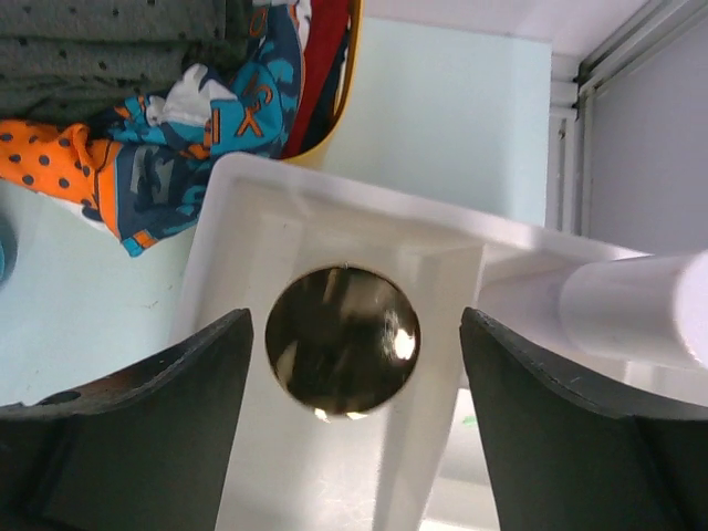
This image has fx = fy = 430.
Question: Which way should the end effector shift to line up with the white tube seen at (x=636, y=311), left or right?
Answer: right

